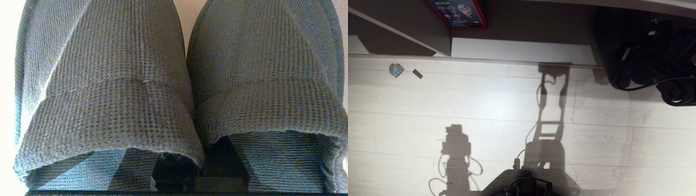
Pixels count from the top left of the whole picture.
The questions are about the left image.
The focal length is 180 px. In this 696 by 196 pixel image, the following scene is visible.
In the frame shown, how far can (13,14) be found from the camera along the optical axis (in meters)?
0.16

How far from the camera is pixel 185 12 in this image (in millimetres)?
168

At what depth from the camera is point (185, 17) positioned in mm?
167

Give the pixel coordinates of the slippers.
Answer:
(179, 89)
